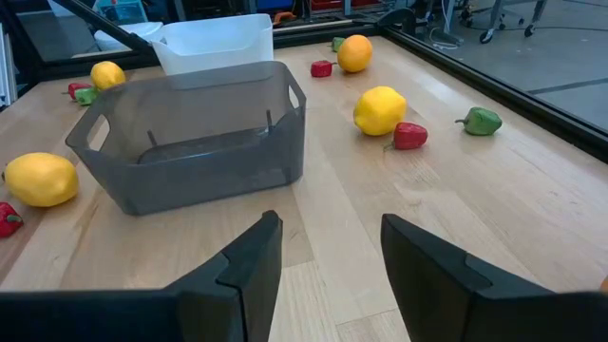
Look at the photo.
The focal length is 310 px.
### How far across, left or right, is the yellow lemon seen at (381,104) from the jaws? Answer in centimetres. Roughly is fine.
right 7 cm

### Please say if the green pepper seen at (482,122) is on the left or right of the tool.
right

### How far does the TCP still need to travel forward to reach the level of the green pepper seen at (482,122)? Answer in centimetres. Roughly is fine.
24 cm

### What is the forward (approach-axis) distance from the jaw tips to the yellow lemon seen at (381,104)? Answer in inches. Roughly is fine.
10 in

